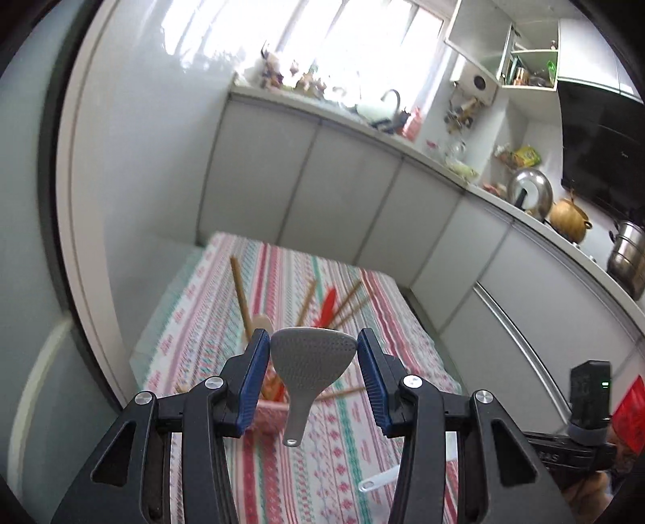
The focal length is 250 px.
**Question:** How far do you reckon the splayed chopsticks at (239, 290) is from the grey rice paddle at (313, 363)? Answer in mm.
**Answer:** 147 millimetres

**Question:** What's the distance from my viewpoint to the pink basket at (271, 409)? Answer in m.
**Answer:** 0.234 metres

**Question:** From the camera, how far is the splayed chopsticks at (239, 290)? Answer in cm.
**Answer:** 24.1 centimetres

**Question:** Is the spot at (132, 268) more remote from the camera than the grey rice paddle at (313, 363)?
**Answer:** yes

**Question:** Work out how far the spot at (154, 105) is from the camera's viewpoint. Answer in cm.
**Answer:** 34.8 centimetres

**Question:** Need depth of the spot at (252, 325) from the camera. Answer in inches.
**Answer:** 10.0 inches

